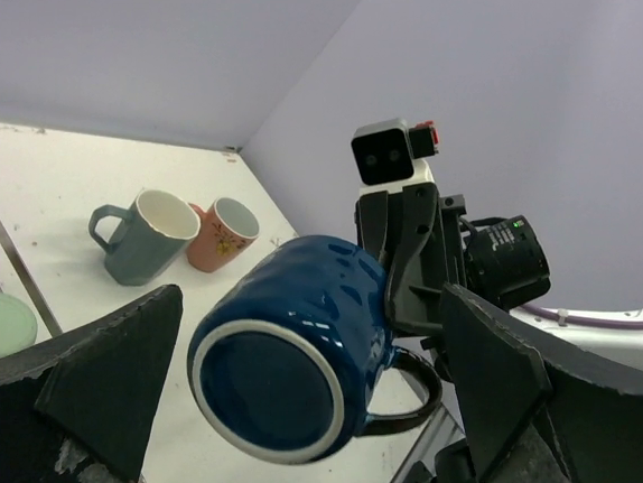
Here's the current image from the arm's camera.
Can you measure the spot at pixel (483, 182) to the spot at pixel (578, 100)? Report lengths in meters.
They're about 0.205 meters apart.

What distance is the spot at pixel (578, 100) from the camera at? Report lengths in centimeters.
I'd say 73.0 centimeters.

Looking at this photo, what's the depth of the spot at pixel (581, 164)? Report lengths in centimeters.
About 73.6 centimeters from the camera.

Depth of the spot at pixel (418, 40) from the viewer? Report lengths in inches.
33.6 inches from the camera.

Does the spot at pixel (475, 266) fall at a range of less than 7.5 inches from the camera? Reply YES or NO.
NO

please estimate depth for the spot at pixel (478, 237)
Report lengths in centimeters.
Depth: 35.1 centimeters.

